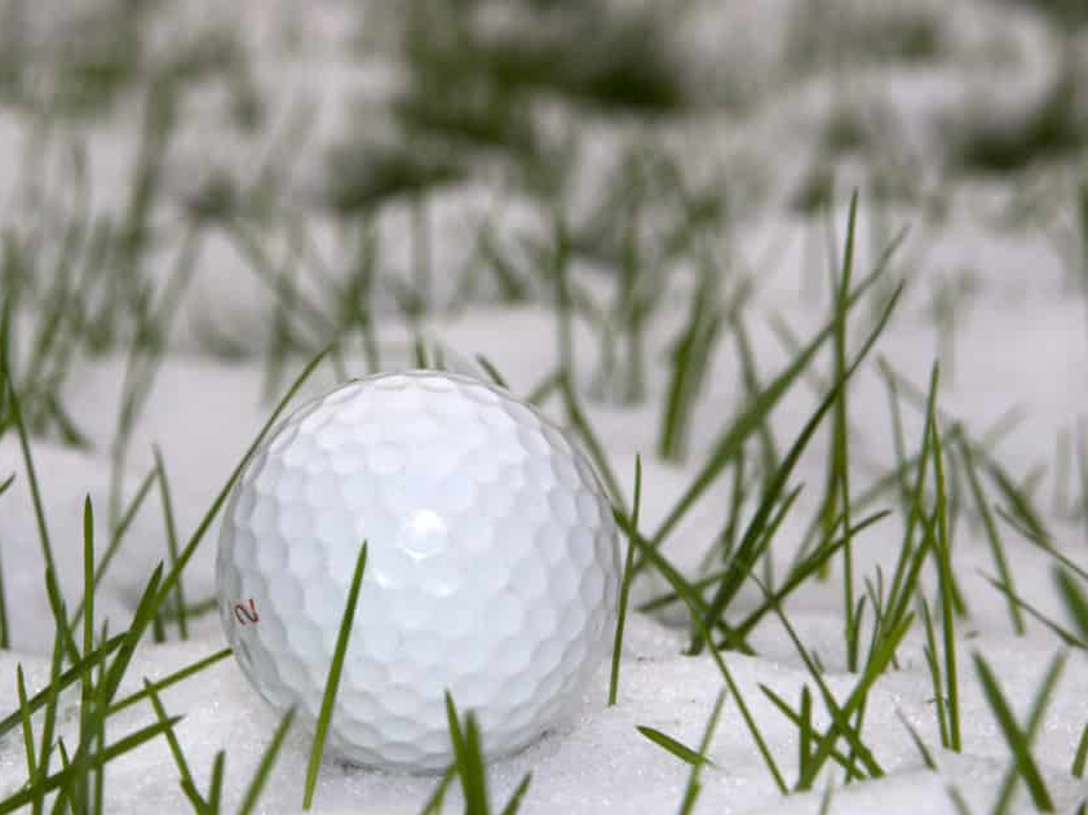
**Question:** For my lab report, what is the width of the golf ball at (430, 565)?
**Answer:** 4.2 centimeters

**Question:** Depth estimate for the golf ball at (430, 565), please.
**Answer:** 21.0 centimeters

